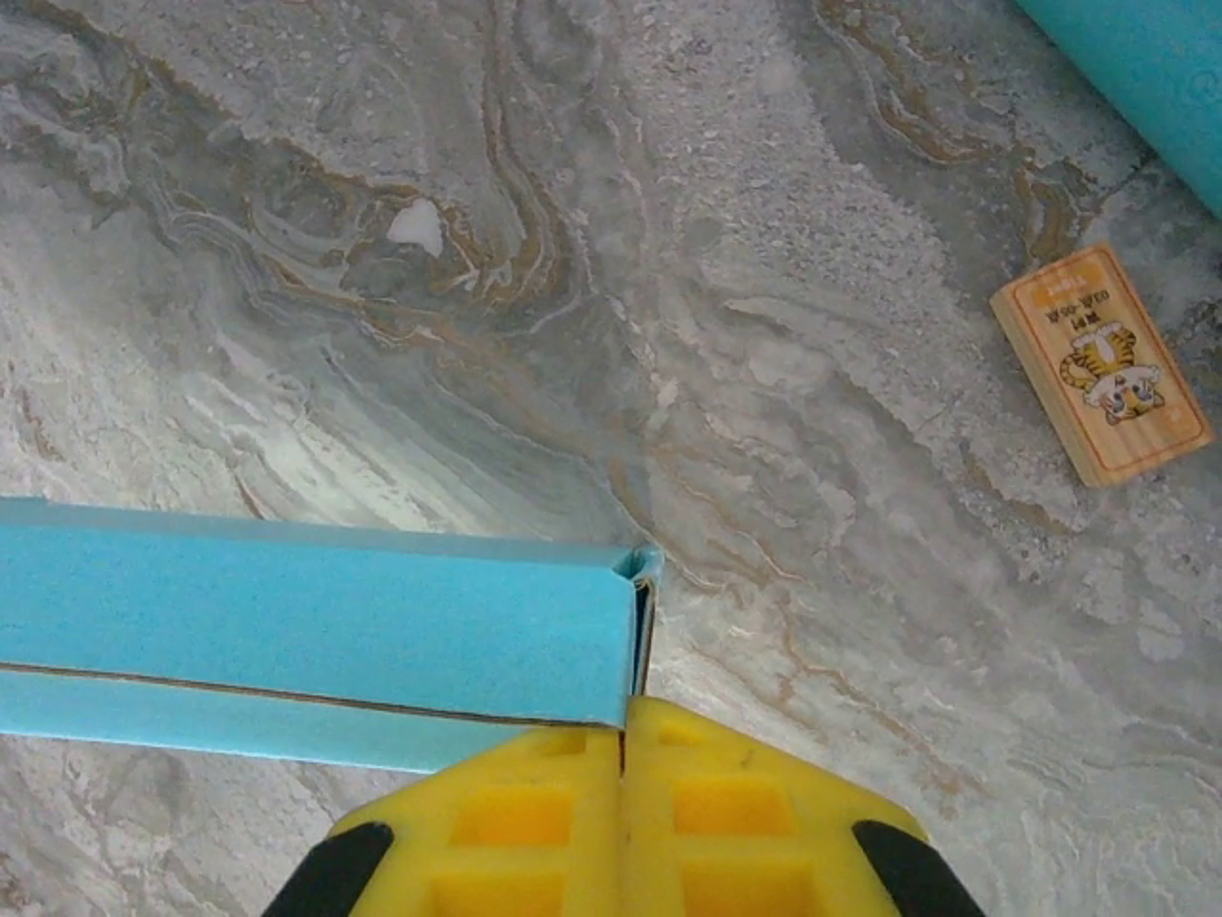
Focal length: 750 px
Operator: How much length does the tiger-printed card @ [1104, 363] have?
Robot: About 60 millimetres.
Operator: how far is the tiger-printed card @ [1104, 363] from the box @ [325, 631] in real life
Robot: About 201 millimetres.
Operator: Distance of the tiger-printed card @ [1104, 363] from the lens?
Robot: About 196 millimetres.
